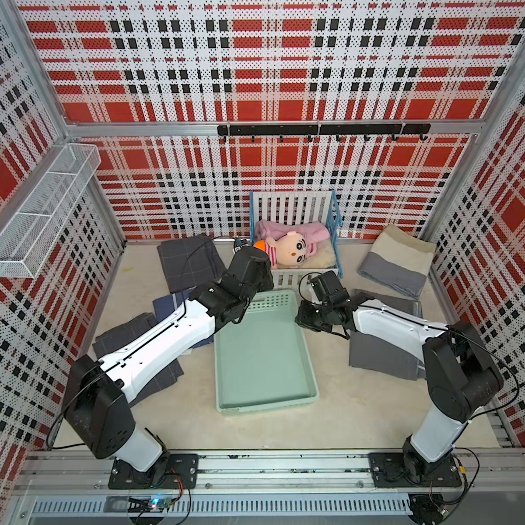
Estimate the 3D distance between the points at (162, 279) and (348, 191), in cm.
72.2
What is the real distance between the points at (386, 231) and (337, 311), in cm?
65.9
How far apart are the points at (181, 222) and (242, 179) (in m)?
0.310
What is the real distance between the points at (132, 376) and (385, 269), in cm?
93.5
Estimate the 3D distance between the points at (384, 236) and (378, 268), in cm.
15.2
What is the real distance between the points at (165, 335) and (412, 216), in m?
1.054
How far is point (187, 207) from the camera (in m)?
1.182
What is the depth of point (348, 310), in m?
0.674
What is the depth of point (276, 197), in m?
1.109
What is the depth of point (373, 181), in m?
1.100
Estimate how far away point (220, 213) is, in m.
1.205
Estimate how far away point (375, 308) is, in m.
0.631
